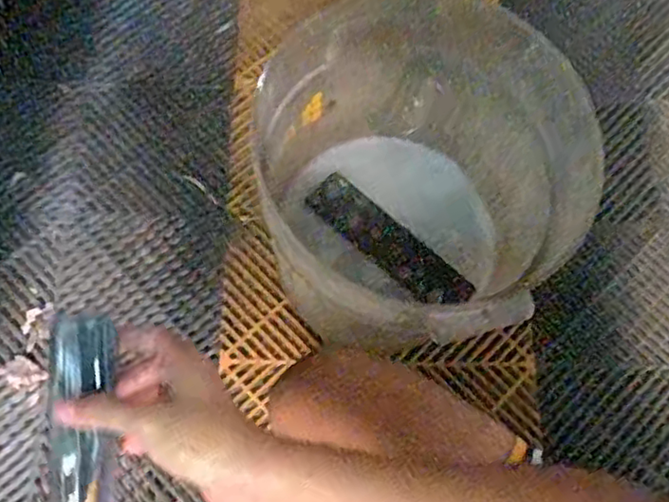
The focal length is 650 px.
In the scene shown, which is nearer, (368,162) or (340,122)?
(340,122)

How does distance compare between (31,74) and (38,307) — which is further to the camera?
(31,74)

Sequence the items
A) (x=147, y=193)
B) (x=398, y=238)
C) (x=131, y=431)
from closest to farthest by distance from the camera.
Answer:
(x=131, y=431) < (x=398, y=238) < (x=147, y=193)

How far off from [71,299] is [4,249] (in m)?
0.10

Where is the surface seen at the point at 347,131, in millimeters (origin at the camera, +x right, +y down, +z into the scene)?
(16, -141, 784)

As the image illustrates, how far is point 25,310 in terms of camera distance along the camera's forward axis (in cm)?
78.1

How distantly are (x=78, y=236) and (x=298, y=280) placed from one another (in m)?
0.28

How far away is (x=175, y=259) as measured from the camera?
0.82 metres

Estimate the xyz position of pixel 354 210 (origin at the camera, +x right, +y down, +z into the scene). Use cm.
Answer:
(2.3, -4.7, 76.9)

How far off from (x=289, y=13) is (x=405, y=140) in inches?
10.49

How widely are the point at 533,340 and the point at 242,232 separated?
1.261 ft

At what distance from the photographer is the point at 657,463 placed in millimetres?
745

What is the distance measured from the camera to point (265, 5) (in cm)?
93.0

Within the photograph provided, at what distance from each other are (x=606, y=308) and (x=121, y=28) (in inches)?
29.19

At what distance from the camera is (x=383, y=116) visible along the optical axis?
807 mm

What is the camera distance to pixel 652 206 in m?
0.87

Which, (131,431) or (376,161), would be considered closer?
(131,431)

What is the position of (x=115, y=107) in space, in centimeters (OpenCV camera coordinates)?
(-29.0, -18.9, 88.1)

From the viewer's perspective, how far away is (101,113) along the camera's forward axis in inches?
34.36

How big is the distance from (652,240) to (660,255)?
23mm

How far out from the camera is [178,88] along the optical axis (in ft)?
2.95

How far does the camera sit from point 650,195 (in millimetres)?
873

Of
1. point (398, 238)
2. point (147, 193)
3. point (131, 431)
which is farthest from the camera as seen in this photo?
point (147, 193)
